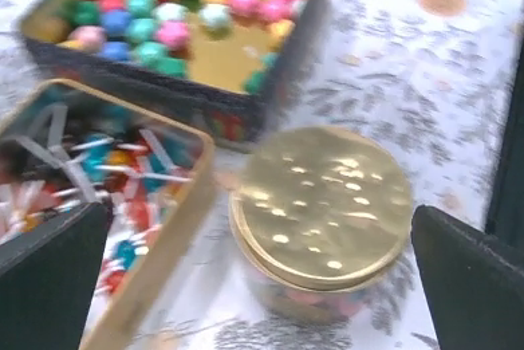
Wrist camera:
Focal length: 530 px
### How far to go forward till I'm level with the round gold lid?
5 cm.

### Which way, and how far, should the hand shift sideways to be centered on the round gold lid?
3 cm to the right.

